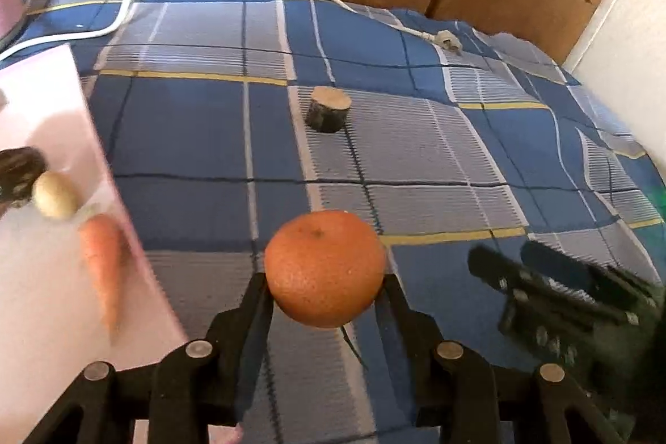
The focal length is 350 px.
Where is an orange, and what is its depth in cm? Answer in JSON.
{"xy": [326, 262], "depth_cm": 9.6}
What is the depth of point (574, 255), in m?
0.247
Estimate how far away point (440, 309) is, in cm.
18.9
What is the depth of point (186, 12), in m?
0.328
